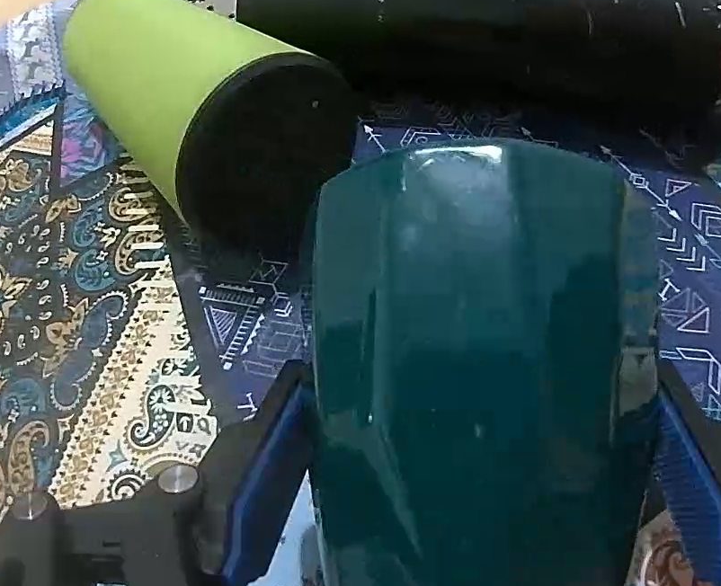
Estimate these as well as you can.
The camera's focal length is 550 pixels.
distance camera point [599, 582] 8.3 cm
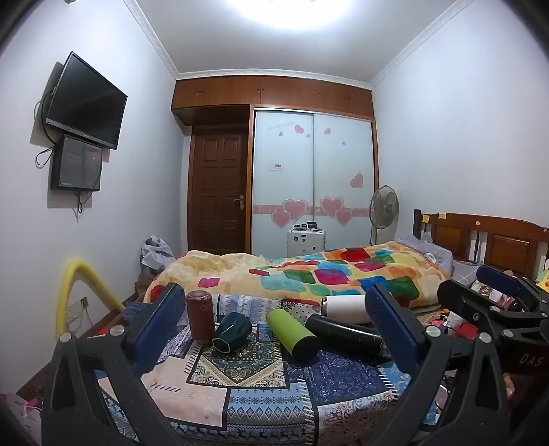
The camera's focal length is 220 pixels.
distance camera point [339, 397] 26.0 cm
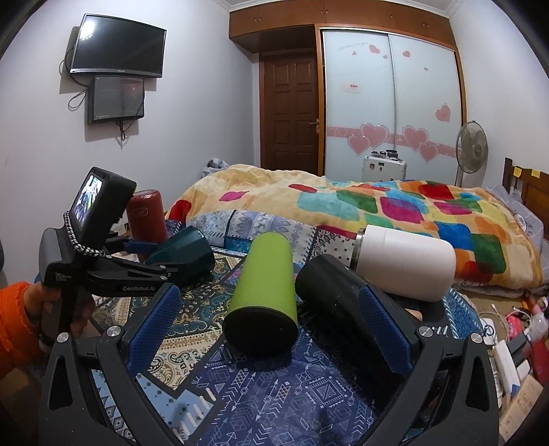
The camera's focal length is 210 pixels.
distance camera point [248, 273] 21.3 cm
